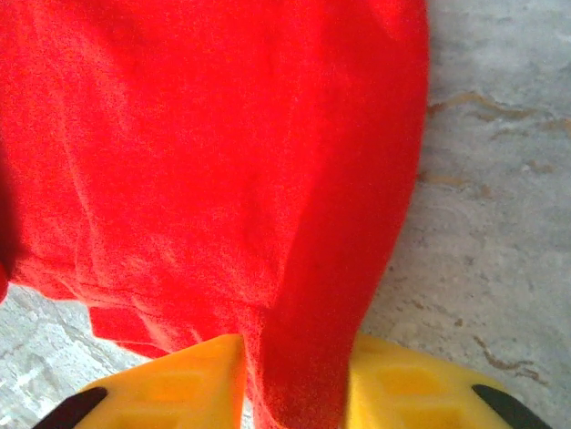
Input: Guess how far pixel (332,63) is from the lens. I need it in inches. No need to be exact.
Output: around 3 in
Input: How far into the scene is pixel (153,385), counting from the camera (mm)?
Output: around 68 mm
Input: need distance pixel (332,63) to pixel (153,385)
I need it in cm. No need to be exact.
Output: around 7 cm
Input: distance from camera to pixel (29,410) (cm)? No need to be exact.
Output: around 21 cm
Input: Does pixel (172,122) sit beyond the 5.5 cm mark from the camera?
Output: yes
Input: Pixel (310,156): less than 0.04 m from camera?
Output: no
